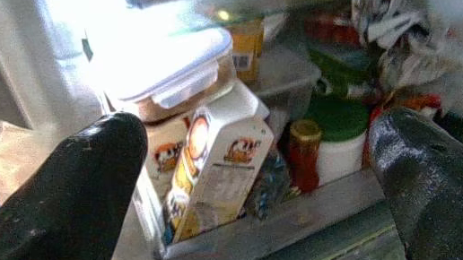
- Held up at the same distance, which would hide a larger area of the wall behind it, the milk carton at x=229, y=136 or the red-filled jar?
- The milk carton.
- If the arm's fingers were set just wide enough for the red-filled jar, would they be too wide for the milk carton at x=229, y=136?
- No.
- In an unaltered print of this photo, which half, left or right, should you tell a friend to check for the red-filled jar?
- Right.
